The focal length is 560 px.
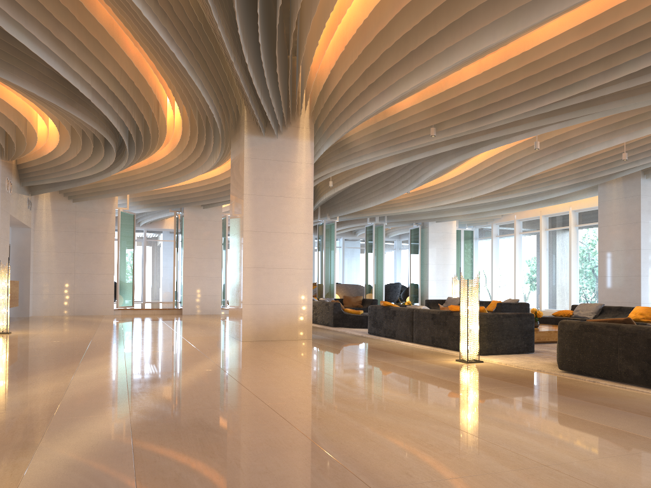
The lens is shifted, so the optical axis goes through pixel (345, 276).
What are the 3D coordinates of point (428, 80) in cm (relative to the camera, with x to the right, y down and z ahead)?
(111, -261, 749)

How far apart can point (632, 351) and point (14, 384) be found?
5765mm

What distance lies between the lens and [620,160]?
1199cm

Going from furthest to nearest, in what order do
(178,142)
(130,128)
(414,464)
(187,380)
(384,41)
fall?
(178,142) > (130,128) > (384,41) > (187,380) > (414,464)

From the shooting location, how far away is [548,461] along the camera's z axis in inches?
118

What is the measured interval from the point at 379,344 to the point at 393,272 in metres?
20.9

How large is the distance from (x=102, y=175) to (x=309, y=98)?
21.1 ft

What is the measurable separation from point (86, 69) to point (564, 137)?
8232 mm

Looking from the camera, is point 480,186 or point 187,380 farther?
point 480,186

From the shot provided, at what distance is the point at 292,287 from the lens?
32.4ft

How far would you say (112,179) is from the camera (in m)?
15.5

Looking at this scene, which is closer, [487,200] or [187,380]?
[187,380]

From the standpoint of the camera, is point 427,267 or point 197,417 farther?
point 427,267

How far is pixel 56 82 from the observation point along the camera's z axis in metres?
7.89

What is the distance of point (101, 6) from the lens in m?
6.46

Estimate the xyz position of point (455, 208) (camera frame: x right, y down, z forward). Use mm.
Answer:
(3810, -2361, 19443)

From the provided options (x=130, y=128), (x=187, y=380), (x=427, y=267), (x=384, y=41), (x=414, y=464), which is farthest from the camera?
(x=427, y=267)

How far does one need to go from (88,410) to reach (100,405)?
18cm

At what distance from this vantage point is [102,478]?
268 cm

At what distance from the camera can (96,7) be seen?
20.7ft

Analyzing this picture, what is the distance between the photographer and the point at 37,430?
356 cm

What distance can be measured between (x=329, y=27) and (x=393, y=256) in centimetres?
2307

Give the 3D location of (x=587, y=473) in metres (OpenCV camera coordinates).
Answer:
(1.22, 0.99, 2.82)
